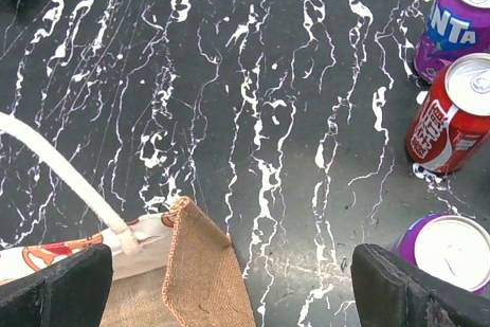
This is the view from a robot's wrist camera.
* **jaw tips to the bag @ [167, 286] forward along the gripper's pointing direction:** 4.3cm
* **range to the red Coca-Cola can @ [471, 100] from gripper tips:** 25.4cm
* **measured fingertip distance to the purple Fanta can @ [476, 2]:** 32.3cm
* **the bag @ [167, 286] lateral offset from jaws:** Left by 4.5cm
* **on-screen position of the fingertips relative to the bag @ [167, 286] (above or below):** Above
